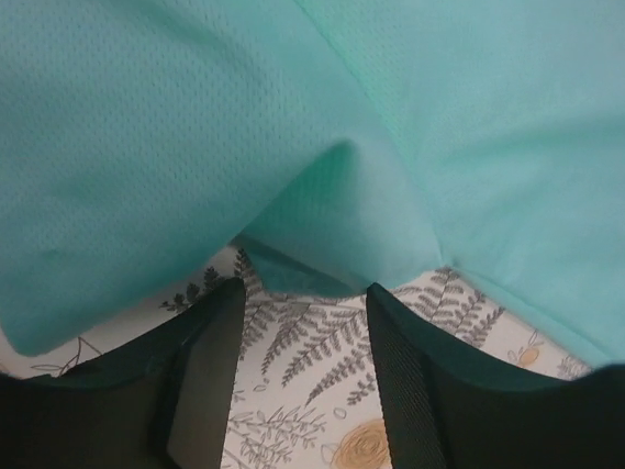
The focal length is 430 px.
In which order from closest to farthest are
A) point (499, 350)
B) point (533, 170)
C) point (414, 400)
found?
point (414, 400), point (533, 170), point (499, 350)

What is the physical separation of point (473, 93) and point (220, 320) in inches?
4.35

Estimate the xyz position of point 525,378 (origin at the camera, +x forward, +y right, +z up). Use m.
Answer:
(0.069, 0.034, -0.023)

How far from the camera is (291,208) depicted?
4.59 inches

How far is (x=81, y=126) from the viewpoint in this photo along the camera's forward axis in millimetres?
90

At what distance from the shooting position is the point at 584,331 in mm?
238

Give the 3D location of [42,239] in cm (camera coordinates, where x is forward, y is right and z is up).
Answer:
(9.9, -6.4, -0.1)

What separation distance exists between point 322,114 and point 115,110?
0.144 feet

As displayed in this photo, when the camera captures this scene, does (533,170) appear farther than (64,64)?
Yes

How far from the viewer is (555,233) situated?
19.5 centimetres

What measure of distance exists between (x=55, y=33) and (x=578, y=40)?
16.5 centimetres

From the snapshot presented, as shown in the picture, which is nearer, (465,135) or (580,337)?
(465,135)

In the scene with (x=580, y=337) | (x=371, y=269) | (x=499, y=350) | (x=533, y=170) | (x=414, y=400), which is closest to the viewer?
(x=414, y=400)

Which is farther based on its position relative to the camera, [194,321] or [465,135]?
[465,135]

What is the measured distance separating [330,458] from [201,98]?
18.7cm

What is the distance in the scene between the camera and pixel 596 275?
0.219 metres

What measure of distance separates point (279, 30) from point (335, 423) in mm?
172

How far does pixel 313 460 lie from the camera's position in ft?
0.681

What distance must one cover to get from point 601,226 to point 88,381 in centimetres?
22.2

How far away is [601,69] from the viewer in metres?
0.164

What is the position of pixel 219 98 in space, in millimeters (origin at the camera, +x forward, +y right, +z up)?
(90, -19, 28)

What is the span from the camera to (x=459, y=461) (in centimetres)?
6.0

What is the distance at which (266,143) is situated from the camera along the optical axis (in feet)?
0.308
